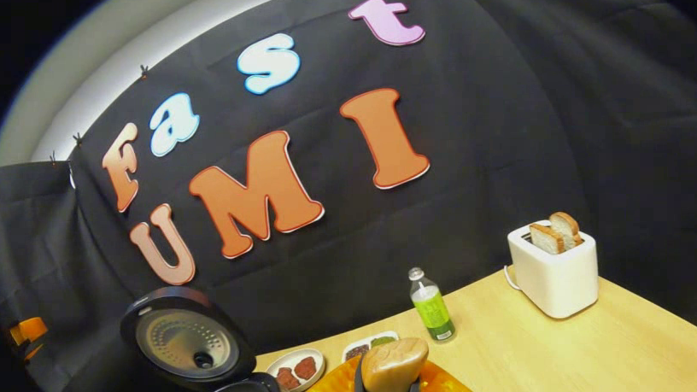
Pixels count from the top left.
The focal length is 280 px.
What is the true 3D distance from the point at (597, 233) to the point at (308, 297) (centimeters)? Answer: Straight line: 99.0 centimeters.
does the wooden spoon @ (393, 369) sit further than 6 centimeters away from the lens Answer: Yes
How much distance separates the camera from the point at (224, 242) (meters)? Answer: Around 0.791 meters.
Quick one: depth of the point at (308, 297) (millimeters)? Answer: The point at (308, 297) sits about 787 millimeters away.
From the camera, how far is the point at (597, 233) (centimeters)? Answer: It's roughly 60.5 centimeters from the lens.
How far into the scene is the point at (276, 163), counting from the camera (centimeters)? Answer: The camera is 75.6 centimeters from the point at (276, 163).
